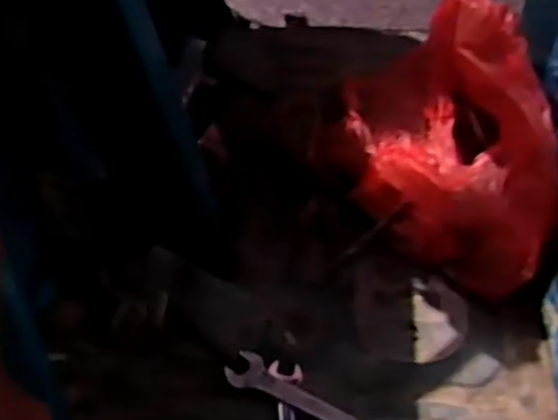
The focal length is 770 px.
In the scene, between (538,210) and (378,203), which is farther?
(378,203)

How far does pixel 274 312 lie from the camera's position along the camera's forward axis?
678 millimetres

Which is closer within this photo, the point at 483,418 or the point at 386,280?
the point at 483,418

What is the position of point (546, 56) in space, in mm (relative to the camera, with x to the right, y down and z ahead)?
(258, -148, 766)

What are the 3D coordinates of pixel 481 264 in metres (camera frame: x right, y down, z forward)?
(0.178, 0.048, 0.690)

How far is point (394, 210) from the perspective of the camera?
2.443 ft

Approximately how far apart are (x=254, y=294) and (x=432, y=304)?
0.159m

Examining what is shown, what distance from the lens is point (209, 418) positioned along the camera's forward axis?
0.609 m

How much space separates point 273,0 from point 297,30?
1.948 feet

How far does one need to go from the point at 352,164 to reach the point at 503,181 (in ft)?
0.484

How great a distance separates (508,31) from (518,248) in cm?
20.7

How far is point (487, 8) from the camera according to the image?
2.222 feet

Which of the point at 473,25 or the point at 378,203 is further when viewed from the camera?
the point at 378,203

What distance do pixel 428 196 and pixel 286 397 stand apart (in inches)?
9.55

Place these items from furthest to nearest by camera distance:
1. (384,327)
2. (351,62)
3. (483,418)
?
(351,62) → (384,327) → (483,418)

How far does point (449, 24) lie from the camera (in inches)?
27.35

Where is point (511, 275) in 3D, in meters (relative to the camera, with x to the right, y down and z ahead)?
(0.199, 0.056, 0.675)

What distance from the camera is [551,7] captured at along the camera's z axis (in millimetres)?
764

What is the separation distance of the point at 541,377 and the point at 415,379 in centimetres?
10.5

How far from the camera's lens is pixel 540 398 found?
2.124 ft

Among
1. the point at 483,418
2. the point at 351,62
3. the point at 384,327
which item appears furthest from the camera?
the point at 351,62

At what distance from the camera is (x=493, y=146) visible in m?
0.735

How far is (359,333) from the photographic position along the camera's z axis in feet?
2.255
